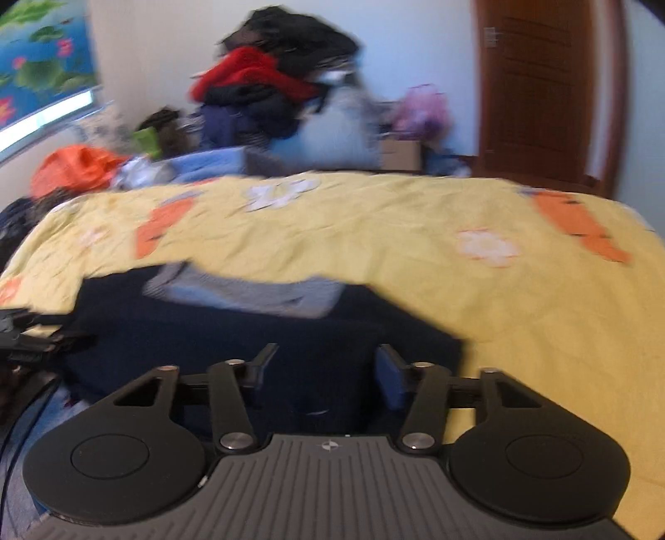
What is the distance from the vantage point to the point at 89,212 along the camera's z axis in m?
0.524

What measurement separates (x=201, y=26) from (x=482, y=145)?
2227 mm

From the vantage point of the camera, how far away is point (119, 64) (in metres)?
1.640

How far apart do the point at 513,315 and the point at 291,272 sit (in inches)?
7.75

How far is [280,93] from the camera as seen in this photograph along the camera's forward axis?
4.242ft

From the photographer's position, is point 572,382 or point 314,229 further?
point 314,229

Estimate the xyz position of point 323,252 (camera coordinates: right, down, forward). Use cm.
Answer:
(-0.6, -2.4, 29.9)

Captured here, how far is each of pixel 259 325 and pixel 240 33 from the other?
5.788 ft

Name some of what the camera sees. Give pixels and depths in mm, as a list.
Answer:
- collar (249,290): 269 mm

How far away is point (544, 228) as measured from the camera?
0.940 feet

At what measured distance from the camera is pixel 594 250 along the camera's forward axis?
0.243 m

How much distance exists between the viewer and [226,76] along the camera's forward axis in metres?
1.225

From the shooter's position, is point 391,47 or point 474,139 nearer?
point 391,47

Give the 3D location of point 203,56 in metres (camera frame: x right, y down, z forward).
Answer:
(-0.963, -1.694, 1.776)

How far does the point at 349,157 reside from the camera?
59.53 inches

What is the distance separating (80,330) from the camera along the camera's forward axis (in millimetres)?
229

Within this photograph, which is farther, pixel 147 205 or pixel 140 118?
pixel 140 118

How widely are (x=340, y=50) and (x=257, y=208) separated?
1.654 m
